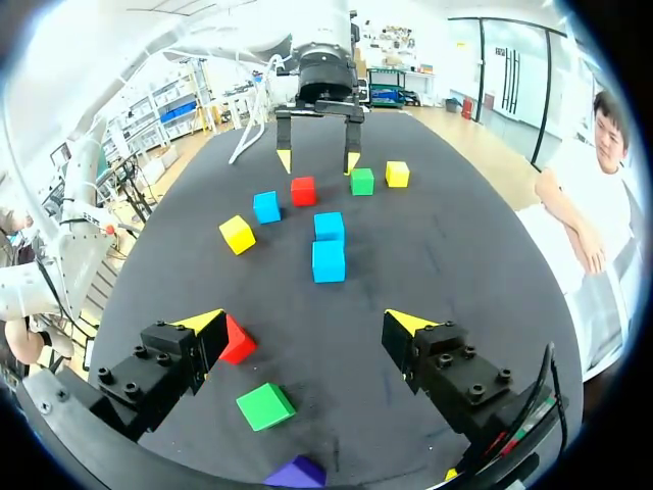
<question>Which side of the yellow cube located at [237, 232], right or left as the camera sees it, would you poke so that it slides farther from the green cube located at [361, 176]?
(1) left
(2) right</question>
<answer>2</answer>
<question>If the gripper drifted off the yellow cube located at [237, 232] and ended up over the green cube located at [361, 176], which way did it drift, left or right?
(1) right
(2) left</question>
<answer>1</answer>
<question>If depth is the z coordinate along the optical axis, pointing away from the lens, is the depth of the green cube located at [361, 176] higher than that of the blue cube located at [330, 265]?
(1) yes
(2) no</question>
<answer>1</answer>
